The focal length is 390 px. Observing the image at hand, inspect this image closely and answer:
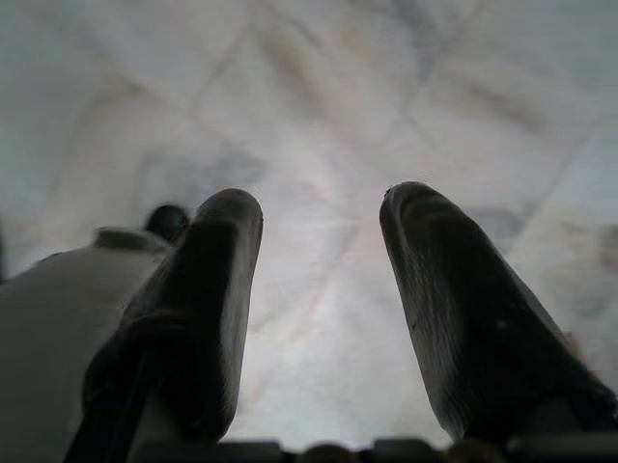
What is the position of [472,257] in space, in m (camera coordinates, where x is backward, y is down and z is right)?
(-0.065, 0.005, 0.027)

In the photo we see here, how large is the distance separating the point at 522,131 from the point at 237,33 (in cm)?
64.2

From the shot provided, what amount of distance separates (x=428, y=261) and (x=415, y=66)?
0.753m

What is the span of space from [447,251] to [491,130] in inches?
34.80

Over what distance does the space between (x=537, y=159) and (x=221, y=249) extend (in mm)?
966

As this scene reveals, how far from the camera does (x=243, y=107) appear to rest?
638 millimetres

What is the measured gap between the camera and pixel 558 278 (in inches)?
34.31

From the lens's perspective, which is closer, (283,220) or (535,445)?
(535,445)

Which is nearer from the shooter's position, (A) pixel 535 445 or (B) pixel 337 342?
(A) pixel 535 445

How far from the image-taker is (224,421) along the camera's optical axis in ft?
0.243

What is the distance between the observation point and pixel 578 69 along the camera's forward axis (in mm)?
884

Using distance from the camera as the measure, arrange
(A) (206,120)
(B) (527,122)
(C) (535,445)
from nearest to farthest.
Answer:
1. (C) (535,445)
2. (A) (206,120)
3. (B) (527,122)

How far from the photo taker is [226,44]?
0.627 m

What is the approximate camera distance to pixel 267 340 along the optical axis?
68.0 cm

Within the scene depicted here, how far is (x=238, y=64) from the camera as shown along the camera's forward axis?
63.2cm

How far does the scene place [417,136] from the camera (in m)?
0.740

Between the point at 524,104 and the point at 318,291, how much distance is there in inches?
24.68

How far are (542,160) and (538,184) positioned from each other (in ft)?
0.180

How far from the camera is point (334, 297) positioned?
69.0 centimetres

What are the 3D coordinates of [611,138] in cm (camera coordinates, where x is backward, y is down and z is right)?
(-88.2, -20.0, 68.5)

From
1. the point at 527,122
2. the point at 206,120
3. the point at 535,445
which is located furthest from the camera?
the point at 527,122

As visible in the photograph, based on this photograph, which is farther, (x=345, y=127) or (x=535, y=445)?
(x=345, y=127)

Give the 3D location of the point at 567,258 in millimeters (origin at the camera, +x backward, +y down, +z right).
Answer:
(-873, 70, 579)
